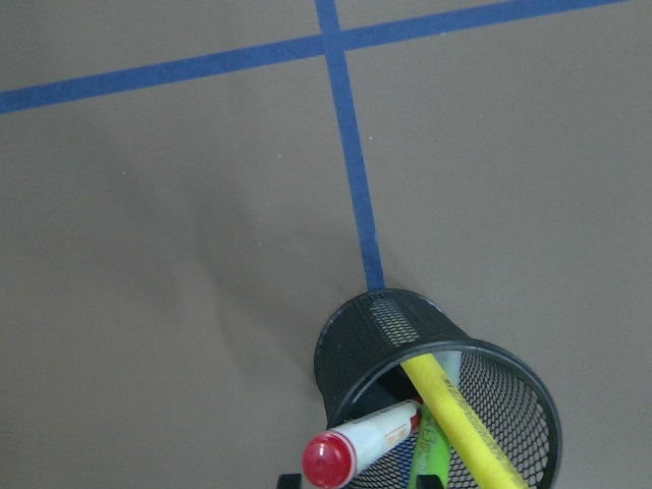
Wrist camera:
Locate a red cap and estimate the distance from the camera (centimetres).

(331, 458), 14.0 cm

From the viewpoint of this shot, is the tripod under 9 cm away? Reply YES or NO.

I can't tell, because I don't see any tripod.

